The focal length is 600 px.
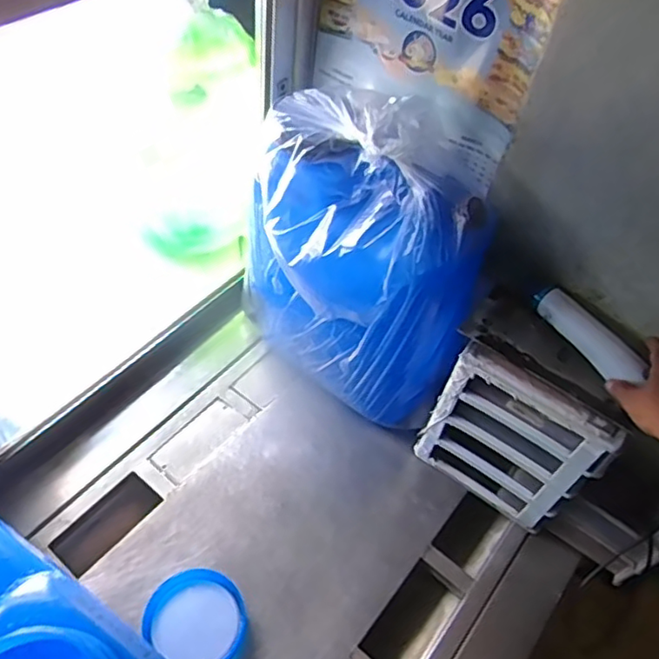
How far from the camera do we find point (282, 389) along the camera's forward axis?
1.039 m

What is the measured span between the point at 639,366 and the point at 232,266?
33.69 inches

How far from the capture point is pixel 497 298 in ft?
2.801

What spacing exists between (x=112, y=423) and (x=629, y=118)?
841mm

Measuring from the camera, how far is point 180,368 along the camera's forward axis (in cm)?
105.8

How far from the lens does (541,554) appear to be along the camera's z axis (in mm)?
916

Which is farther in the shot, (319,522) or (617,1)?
(319,522)

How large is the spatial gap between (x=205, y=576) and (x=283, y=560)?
0.365 ft

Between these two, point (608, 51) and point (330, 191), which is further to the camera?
point (330, 191)

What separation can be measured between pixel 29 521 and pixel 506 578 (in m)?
0.687

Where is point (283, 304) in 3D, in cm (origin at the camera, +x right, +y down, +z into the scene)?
(-7.0, -3.8, 92.6)

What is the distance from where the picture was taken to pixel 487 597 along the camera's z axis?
86.3 cm

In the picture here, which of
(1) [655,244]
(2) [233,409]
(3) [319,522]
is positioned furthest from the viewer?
(2) [233,409]

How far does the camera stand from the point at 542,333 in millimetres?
820

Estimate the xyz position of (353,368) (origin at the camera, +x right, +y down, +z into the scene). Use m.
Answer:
(0.036, 0.058, 0.909)

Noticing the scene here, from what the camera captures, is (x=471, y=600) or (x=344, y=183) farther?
(x=471, y=600)

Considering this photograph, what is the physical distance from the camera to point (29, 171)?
3.567 ft

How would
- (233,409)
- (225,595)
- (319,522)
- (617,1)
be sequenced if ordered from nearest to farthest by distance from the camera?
1. (617,1)
2. (225,595)
3. (319,522)
4. (233,409)

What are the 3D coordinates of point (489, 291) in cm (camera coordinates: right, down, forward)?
(22.9, -5.4, 86.0)

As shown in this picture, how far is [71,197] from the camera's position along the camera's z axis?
114.5 centimetres

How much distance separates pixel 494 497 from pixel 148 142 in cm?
84.4

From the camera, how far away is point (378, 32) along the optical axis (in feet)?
2.721

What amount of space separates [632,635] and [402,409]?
3.070 ft
